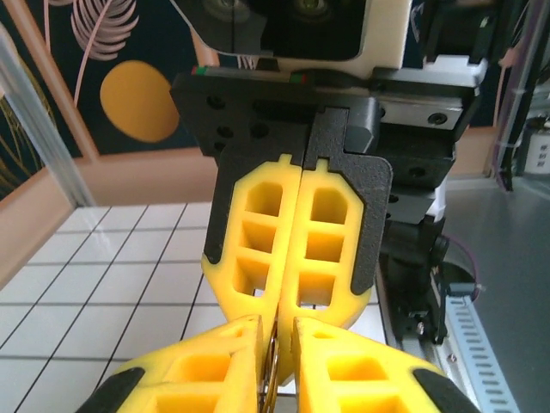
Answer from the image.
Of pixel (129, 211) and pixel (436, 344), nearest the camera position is pixel (436, 344).
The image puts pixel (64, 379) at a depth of 19.0 inches.
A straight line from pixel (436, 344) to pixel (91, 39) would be 32.2 inches long.
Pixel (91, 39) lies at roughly 26.7 inches from the camera.
